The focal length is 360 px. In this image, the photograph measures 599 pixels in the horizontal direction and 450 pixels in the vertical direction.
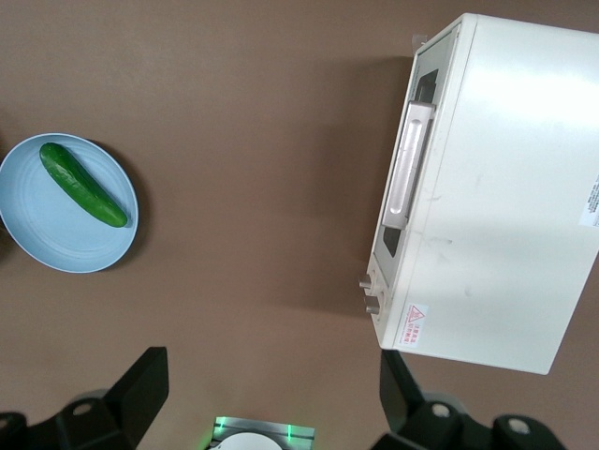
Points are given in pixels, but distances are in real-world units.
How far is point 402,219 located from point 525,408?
1.831ft

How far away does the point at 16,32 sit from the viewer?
52.3 centimetres

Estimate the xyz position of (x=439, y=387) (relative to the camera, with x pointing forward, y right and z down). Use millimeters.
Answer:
(674, 255, 305)

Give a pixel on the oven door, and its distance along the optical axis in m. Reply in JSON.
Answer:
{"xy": [414, 155], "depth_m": 0.374}

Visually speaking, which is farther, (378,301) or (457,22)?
(378,301)

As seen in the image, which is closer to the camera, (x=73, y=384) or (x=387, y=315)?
(x=387, y=315)

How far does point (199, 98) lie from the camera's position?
544 millimetres

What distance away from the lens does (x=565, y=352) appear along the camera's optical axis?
649 millimetres

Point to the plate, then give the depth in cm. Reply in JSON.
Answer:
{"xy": [37, 235], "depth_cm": 59.5}

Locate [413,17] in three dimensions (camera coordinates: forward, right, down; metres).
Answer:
(0.510, 0.156, -0.297)

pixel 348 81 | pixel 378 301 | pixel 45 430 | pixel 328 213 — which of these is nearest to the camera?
pixel 45 430

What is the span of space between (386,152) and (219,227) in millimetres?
295

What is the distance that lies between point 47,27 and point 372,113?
492 mm

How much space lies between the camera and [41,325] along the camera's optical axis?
65.4 centimetres

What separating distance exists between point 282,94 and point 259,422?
610 millimetres

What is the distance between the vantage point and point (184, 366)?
0.674m

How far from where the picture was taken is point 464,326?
409 mm

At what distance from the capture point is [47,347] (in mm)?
666

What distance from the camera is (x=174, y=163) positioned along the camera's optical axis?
0.571 m
